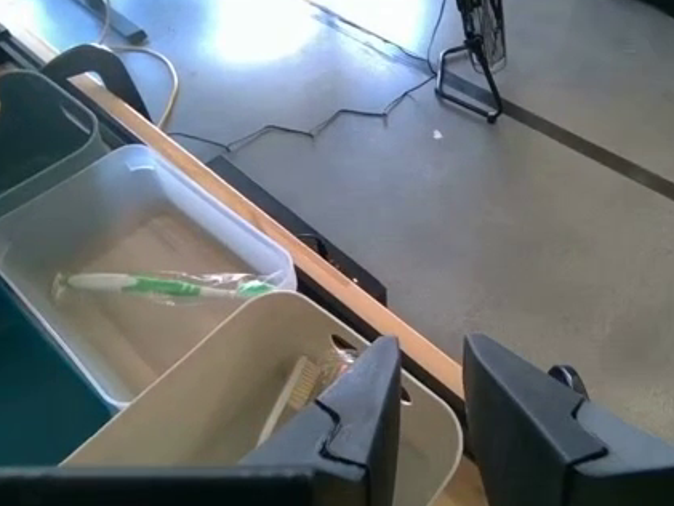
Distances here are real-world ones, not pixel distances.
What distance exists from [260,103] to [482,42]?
85.0 centimetres

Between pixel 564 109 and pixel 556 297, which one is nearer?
pixel 556 297

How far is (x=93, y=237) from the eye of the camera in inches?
16.40

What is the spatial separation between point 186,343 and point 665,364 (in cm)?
125.1

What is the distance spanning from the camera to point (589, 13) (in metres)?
2.203

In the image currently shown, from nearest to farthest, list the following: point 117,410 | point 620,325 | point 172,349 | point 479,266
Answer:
point 117,410 < point 172,349 < point 620,325 < point 479,266

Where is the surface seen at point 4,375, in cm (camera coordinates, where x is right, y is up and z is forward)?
(-22.4, -8.3, 36.9)

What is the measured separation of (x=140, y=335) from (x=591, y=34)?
2.336m

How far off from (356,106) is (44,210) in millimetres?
1653

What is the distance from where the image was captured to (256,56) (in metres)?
2.186

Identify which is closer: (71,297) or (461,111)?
(71,297)

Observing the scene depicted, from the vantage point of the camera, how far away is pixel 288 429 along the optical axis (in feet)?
0.216

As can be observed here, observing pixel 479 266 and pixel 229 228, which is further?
pixel 479 266

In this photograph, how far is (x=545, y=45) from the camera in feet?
6.787

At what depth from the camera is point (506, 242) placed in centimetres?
147.0

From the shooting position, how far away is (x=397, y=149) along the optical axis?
1.756 meters

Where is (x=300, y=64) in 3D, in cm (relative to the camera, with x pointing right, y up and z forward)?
(-14.3, 76.0, 212.5)

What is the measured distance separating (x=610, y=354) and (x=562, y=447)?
1.359 meters

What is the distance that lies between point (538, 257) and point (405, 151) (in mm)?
587

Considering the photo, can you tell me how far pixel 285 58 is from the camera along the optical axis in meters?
2.158

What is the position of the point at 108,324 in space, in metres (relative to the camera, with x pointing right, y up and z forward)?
(-0.160, -0.050, 0.380)

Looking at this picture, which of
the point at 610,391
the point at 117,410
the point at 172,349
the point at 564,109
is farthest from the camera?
the point at 564,109

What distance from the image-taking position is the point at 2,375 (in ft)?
1.210
